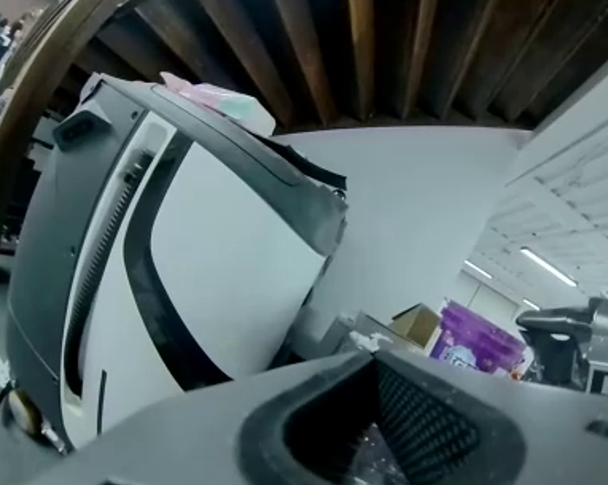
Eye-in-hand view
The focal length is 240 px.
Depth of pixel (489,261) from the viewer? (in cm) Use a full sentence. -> The estimated depth of pixel (489,261) from the camera is 397.9 centimeters.
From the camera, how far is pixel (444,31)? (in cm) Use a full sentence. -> Pixel (444,31) sits 77.0 centimeters from the camera.
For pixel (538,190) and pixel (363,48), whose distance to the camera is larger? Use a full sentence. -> For pixel (538,190) versus pixel (363,48), the deeper object is pixel (538,190).
